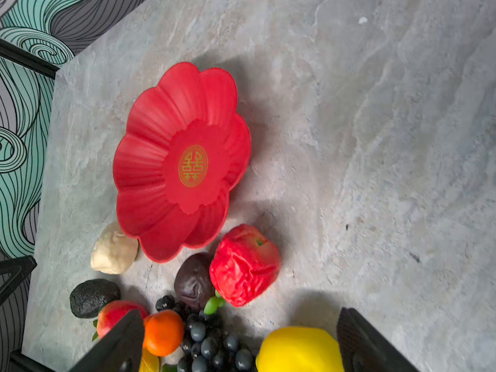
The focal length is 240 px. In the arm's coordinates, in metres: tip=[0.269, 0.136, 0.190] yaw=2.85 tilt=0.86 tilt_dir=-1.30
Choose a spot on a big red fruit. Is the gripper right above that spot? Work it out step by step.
Big red fruit: at (245, 266)
Spot straight below the gripper: (332, 272)
Offset right in the image: about -0.068 m
Offset up in the image: about 0.008 m
Image right, in the arm's axes = (cos(yaw), sin(yaw)) = (cos(2.85), sin(2.85)) = (-0.958, 0.287)
Image up, in the arm's axes = (-sin(yaw), cos(yaw)) = (-0.287, -0.958)
Move = offset right * image right + offset up * image up = -0.068 * (-0.958, 0.287) + 0.008 * (-0.287, -0.958) = (0.063, -0.027) m
Target = tip + move = (0.269, 0.136) + (0.063, -0.027) = (0.332, 0.109) m
Distance to move = sqrt(0.063^2 + (-0.027)^2) = 0.069 m
Lined up (within 0.02 m)? 0.069 >= 0.02, so no
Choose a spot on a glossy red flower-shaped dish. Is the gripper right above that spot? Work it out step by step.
Glossy red flower-shaped dish: at (182, 155)
Spot straight below the gripper: (332, 272)
Offset right in the image: about -0.209 m
Offset up in the image: about 0.155 m
Image right, in the arm's axes = (cos(yaw), sin(yaw)) = (cos(2.85), sin(2.85)) = (-0.958, 0.287)
Image up, in the arm's axes = (-sin(yaw), cos(yaw)) = (-0.287, -0.958)
Move = offset right * image right + offset up * image up = -0.209 * (-0.958, 0.287) + 0.155 * (-0.287, -0.958) = (0.156, -0.208) m
Target = tip + move = (0.269, 0.136) + (0.156, -0.208) = (0.425, -0.072) m
Distance to move = sqrt(0.156^2 + (-0.208)^2) = 0.260 m
Lined up (within 0.02 m)? 0.260 >= 0.02, so no
